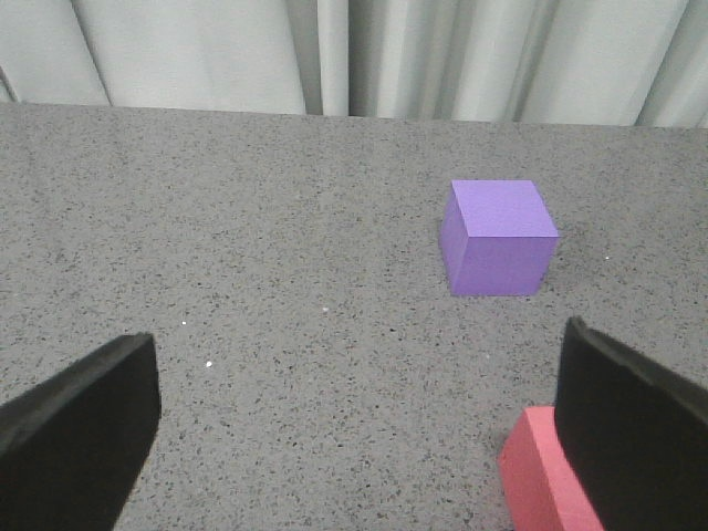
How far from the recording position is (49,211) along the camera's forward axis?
438 millimetres

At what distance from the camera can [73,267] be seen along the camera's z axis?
397 millimetres

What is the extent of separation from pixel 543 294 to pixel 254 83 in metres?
0.340

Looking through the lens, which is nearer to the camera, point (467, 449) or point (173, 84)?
point (467, 449)

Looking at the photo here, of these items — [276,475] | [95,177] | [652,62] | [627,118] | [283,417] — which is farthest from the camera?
[627,118]

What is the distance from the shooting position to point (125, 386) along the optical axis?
84mm

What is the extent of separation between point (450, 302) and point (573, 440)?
29.6 centimetres

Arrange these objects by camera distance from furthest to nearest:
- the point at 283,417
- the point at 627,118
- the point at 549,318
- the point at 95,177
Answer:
1. the point at 627,118
2. the point at 95,177
3. the point at 549,318
4. the point at 283,417

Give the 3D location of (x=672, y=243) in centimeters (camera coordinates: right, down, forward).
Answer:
(25.9, 0.2, 44.7)

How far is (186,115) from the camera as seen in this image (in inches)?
21.69

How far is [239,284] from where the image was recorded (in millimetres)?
392

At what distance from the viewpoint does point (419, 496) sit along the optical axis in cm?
29.1

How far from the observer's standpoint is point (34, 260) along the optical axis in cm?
40.0

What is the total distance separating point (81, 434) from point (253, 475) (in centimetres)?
24.4

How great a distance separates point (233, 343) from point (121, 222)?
0.509 ft

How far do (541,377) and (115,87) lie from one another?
1.566 ft

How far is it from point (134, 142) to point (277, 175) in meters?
0.144

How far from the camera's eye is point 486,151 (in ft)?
1.750

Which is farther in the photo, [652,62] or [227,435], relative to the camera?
[652,62]

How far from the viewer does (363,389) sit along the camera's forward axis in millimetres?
335

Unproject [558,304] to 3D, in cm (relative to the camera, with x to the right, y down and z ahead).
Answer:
(14.6, 4.6, 39.1)

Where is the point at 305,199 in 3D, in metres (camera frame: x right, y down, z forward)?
(-0.042, -0.035, 0.465)

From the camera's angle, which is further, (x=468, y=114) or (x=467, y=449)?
(x=468, y=114)
